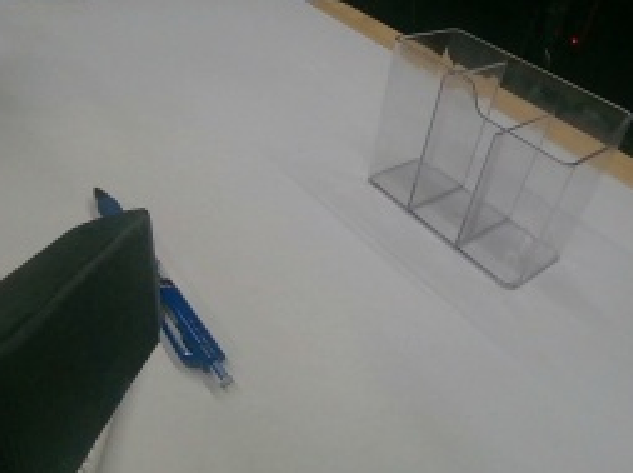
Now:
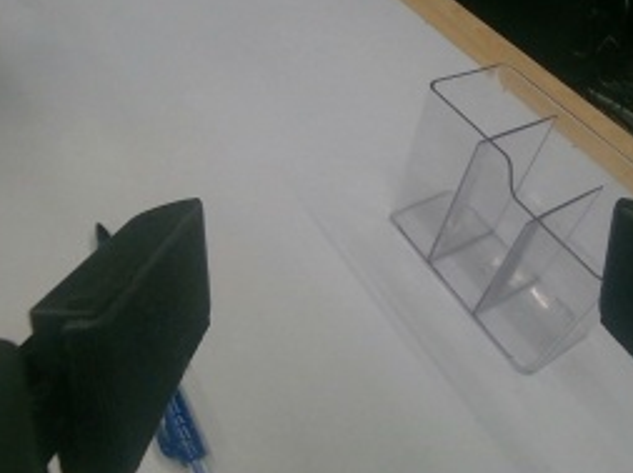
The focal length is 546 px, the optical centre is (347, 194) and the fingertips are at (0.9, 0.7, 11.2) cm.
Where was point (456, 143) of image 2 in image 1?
[418, 111]
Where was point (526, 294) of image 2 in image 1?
[500, 227]
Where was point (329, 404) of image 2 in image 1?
[333, 319]
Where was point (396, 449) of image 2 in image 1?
[402, 350]
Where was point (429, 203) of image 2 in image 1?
[400, 168]
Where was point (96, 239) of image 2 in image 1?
[95, 202]
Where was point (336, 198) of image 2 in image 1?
[316, 169]
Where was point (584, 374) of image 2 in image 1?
[561, 285]
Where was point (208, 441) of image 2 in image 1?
[223, 348]
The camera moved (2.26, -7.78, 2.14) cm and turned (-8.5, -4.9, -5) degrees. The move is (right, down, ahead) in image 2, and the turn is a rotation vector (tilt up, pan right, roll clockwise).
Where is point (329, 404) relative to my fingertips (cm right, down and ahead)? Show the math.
Same point in image 1: (333, 319)
Lens distortion: small
With the camera's turn undone = (333, 319) rotated by (8.5, 4.9, 5) degrees = (372, 236)
Parallax in y = 236 - 404 = -168 px
Pixels from centre = 236 - 194 = 42 px
Depth = (focal length * move down - pixels from centre * move ahead) / parallax = (546 * (-7.78) - 42 * 2.14) / (-168) = (-4247.88 - 89.88) / (-168) = -4337.76 / (-168) = 25.8 cm
Right of the camera = (x - centre x) * depth / focal length = (329 - 347) * 25.8 / 546 = -0.9 cm
Down from the camera = (y - centre y) * depth / focal length = (404 - 194) * 25.8 / 546 = 9.9 cm
From the fingertips = (right, down, depth) - fingertips = (-0.9, 9.9, 25.8) - (0.9, 0.7, 11.2) = (-1.8, 9.2, 14.6) cm
Between the fingers? no
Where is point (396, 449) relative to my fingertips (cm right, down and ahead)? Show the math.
Same point in image 1: (402, 350)
Lens distortion: small
With the camera's turn undone = (402, 350) rotated by (8.5, 4.9, 5) degrees = (437, 273)
Parallax in y = 273 - 449 = -176 px
Pixels from centre = 273 - 194 = 79 px
Depth = (focal length * move down - pixels from centre * move ahead) / parallax = (546 * (-7.78) - 79 * 2.14) / (-176) = (-4247.88 - 169.06) / (-176) = -4416.94 / (-176) = 25.1 cm
Right of the camera = (x - centre x) * depth / focal length = (396 - 347) * 25.1 / 546 = 2.3 cm
Down from the camera = (y - centre y) * depth / focal length = (449 - 194) * 25.1 / 546 = 11.7 cm
From the fingertips = (right, down, depth) - fingertips = (2.3, 11.7, 25.1) - (0.9, 0.7, 11.2) = (1.4, 11.0, 13.9) cm
Between the fingers? no
